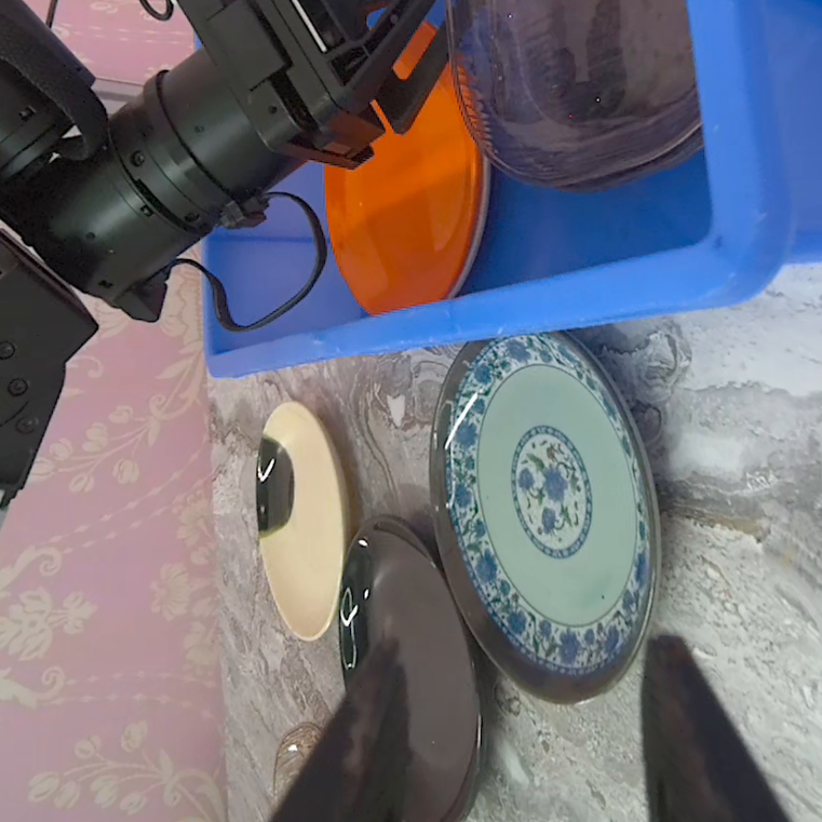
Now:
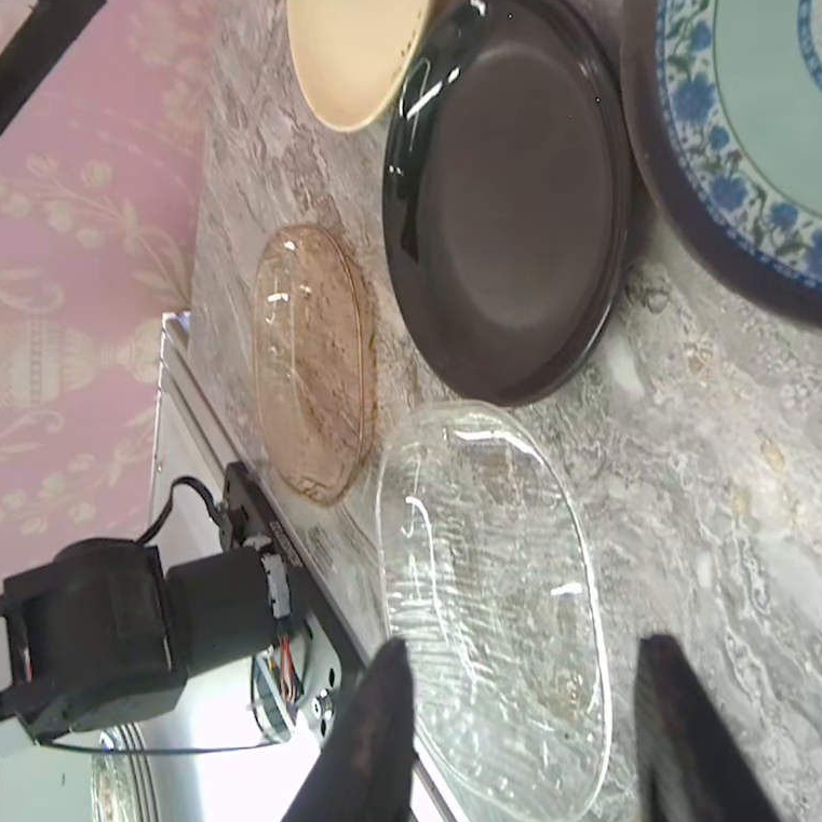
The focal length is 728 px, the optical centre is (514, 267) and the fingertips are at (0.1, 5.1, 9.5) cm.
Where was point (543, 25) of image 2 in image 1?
[403, 543]
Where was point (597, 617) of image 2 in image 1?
out of view
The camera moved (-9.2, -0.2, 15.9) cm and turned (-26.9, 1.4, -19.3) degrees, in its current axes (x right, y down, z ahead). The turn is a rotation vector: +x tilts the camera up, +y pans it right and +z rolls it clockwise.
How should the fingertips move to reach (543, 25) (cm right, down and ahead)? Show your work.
Match in image 1: (403, 543)
Lens distortion: small
With the camera's turn undone = (403, 543) rotated by (26.9, -1.4, 19.3) degrees = (365, 143)
Parallax in x = 365 - 543 = -178 px
Pixels from centre = 365 - 514 = -149 px
Depth = (focal length * move right - pixels from centre * move ahead) / parallax = (728 * (-9.2) - (-149) * 15.9) / (-178) = (-6697.6 - (-2369.1)) / (-178) = -4328.5 / (-178) = 24.3 cm
Right of the camera: about 1.0 cm
Down from the camera: about -7.5 cm
From the fingertips = (right, down, depth) - fingertips = (1.0, -7.5, 24.3) - (0.1, 5.1, 9.5) = (0.9, -12.6, 14.8) cm
Between the fingers? no
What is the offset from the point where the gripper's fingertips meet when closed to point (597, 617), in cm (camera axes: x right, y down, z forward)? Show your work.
Match in image 1: out of view, so can't triangulate
Estimated depth: about 26.4 cm
Right of the camera: about 3.0 cm
Down from the camera: about 11.9 cm
From the fingertips = (right, down, depth) - fingertips = (3.0, 11.9, 26.4) - (0.1, 5.1, 9.5) = (2.9, 6.8, 16.9) cm
Between the fingers? no
